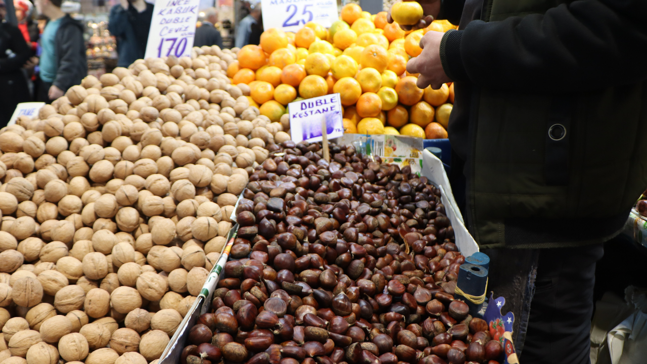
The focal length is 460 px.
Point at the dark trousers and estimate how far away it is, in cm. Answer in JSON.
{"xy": [561, 306], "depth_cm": 112.8}
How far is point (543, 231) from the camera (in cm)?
104.7
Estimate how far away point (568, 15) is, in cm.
89.3
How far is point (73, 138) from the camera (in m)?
1.445
